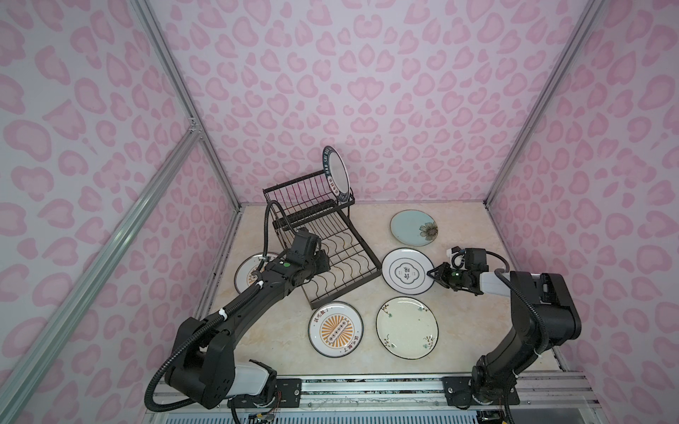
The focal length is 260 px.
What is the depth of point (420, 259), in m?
1.03
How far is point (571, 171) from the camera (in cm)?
81.3
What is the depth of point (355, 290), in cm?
94.2
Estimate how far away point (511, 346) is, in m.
0.57
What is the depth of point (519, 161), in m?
1.06
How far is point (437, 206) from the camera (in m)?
1.23
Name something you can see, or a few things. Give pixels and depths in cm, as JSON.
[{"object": "cream floral rim plate", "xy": [407, 328], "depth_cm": 86.2}]
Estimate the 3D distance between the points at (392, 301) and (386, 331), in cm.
10.2
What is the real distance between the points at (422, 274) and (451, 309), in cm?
15.6
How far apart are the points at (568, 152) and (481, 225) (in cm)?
40.4
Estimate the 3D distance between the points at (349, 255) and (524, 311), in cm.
61.9
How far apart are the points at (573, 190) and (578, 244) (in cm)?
16.6
